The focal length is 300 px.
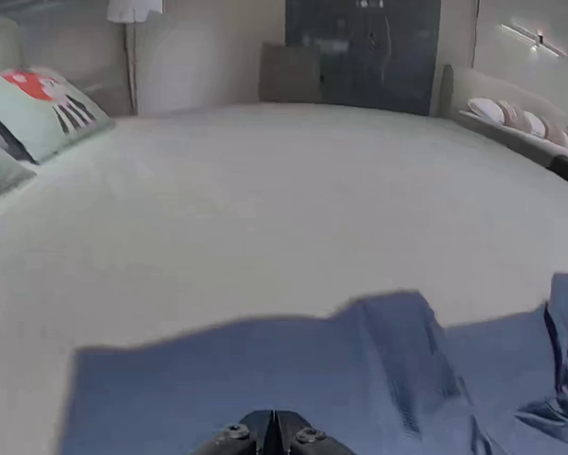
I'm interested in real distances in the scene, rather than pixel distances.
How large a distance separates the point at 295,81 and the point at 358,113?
865mm

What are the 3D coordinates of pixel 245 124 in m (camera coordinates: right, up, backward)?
(-0.101, 0.275, -0.781)

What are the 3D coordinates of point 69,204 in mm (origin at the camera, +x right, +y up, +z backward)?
(-296, 45, -358)

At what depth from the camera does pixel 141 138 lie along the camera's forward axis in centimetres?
70.8

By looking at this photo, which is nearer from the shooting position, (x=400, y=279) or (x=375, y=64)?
(x=400, y=279)

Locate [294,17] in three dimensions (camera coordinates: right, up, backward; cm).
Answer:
(9.4, 185.7, -230.2)

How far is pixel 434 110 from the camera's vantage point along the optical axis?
2802 millimetres

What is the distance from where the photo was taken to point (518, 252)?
0.275 metres

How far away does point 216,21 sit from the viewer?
7.293 feet

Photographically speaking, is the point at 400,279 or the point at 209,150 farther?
the point at 209,150

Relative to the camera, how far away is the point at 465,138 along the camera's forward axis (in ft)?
3.021

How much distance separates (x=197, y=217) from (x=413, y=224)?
0.226 meters

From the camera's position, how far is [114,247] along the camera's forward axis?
25.9cm

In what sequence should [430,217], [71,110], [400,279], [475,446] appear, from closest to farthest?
[475,446] → [400,279] → [430,217] → [71,110]

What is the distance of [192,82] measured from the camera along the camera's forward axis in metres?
2.428

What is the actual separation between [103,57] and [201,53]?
819 millimetres

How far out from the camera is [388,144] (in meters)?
0.639

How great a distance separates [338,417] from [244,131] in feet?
2.207

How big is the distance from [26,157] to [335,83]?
8.416 feet

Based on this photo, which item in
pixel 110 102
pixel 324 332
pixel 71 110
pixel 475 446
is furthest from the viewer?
pixel 110 102

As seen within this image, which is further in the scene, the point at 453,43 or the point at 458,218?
the point at 453,43

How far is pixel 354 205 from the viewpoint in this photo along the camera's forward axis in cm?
33.8

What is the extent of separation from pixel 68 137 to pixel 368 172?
0.814 meters
